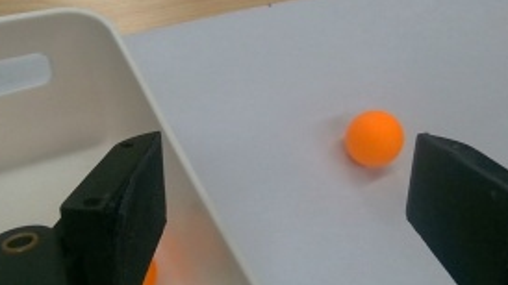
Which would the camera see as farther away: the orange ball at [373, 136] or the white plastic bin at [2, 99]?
The orange ball.

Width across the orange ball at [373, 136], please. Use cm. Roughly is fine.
About 4 centimeters.

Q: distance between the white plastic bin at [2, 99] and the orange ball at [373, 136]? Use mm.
About 224 millimeters.

